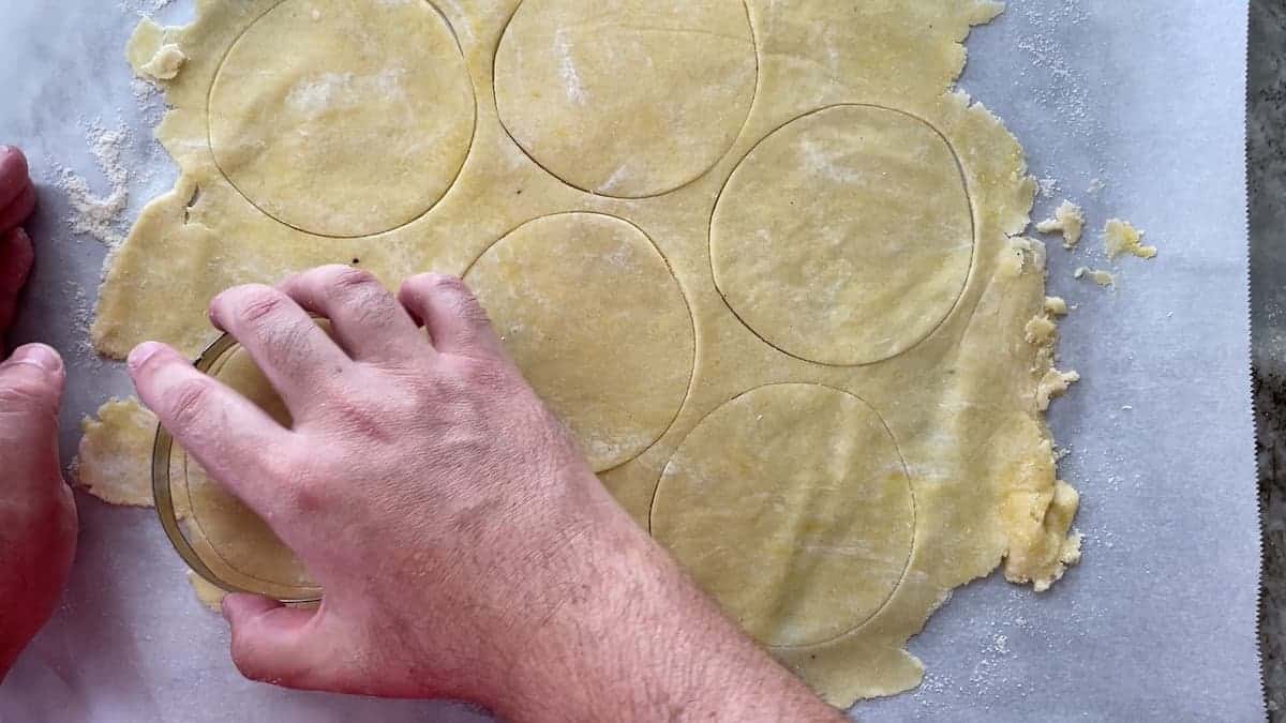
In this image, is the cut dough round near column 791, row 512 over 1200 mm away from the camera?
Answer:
nope
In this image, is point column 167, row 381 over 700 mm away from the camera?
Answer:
nope
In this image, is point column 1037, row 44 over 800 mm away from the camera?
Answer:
nope
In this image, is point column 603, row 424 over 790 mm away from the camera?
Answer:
nope
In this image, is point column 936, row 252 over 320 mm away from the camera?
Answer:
yep
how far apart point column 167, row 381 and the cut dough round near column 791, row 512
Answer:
Roughly 0.221 m.
